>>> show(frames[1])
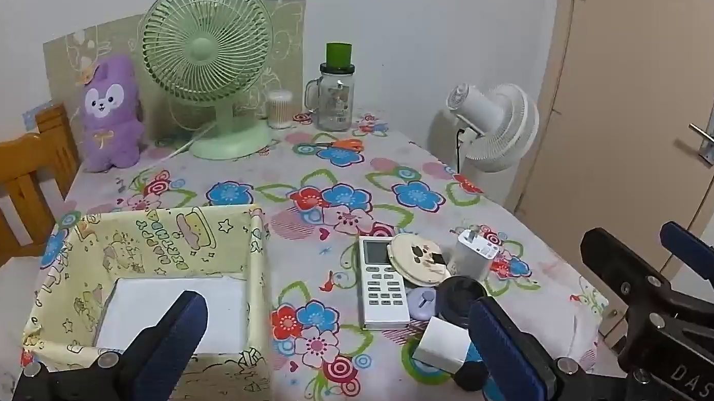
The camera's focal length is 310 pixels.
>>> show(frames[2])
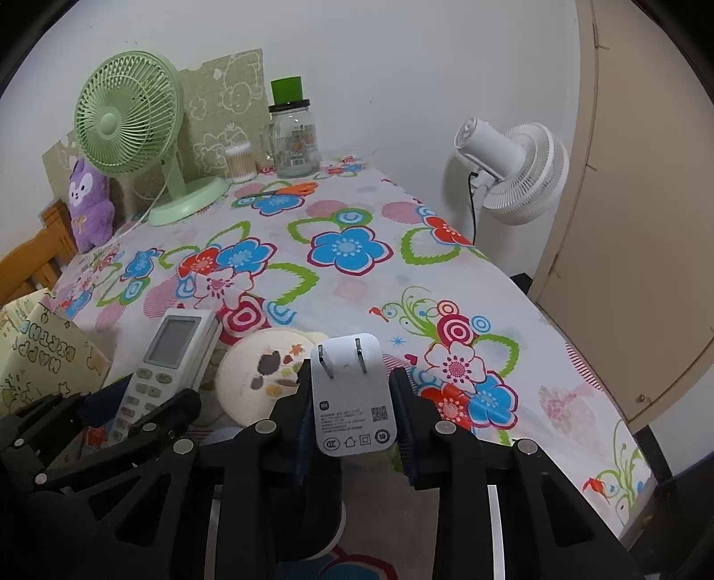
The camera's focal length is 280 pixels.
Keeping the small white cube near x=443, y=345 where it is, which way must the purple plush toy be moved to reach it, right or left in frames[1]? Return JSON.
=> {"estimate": "right"}
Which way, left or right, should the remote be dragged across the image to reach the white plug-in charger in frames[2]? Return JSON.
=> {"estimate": "right"}
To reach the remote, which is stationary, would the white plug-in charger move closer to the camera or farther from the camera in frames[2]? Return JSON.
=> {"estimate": "farther"}
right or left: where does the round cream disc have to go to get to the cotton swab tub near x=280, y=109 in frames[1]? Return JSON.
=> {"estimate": "left"}
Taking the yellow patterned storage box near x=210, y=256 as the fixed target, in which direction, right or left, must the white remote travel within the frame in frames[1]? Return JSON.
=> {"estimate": "left"}
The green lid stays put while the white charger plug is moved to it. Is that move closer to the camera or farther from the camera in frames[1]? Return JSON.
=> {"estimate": "farther"}
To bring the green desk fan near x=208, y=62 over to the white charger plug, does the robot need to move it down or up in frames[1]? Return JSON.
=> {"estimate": "down"}
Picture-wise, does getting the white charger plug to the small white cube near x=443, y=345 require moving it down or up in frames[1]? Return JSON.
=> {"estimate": "down"}
